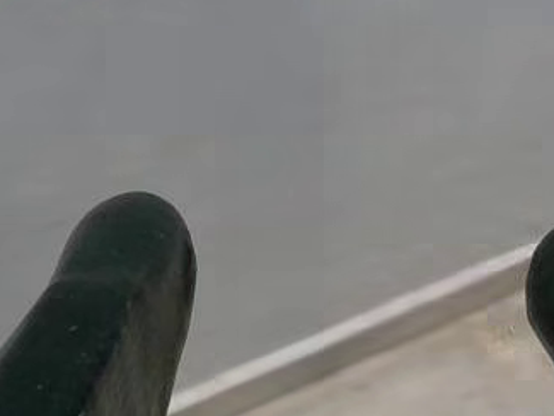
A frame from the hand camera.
Query: Which is the more distant of the surface at column 553, row 304 and the surface at column 389, row 4?
Result: the surface at column 389, row 4
Query: The surface at column 319, row 374 or the surface at column 207, row 103: which one is nearer the camera?
Result: the surface at column 207, row 103
Query: Estimate the distance between the camera and the surface at column 167, row 227.
Result: 93 millimetres
Query: Depth of the surface at column 268, row 391 from the viewer?
Result: 824 millimetres
Query: How far into the scene is the surface at column 398, row 357, counting from the camera?
Result: 861 millimetres
Query: What's the spatial distance between the surface at column 167, row 227 and the surface at column 268, row 391?
Result: 762 millimetres
